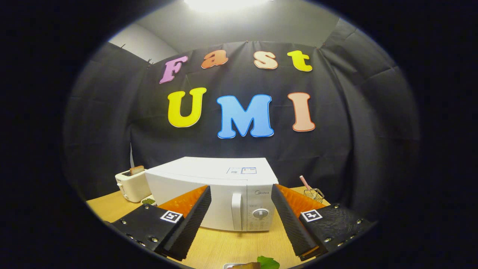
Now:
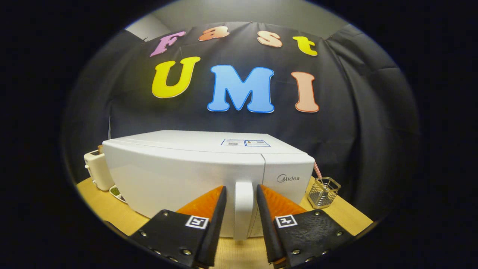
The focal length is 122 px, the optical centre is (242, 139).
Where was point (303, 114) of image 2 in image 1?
[300, 134]
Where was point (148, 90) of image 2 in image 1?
[164, 118]
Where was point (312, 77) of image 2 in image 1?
[307, 95]
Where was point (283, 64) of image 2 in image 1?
[279, 87]
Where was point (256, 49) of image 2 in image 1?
[254, 74]
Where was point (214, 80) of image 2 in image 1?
[221, 111]
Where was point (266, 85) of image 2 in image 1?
[265, 111]
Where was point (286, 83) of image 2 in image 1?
[283, 106]
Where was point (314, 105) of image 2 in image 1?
[310, 124]
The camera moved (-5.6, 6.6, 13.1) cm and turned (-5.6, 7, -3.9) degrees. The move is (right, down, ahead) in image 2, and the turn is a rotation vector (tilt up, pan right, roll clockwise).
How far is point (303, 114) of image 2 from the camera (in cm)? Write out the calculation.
In image 1: (300, 134)
Lens distortion: too large to triangulate
Estimated depth ≈ 57.2 cm
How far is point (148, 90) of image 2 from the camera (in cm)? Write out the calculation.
In image 1: (164, 118)
Lens distortion: too large to triangulate
Estimated depth ≈ 53.5 cm
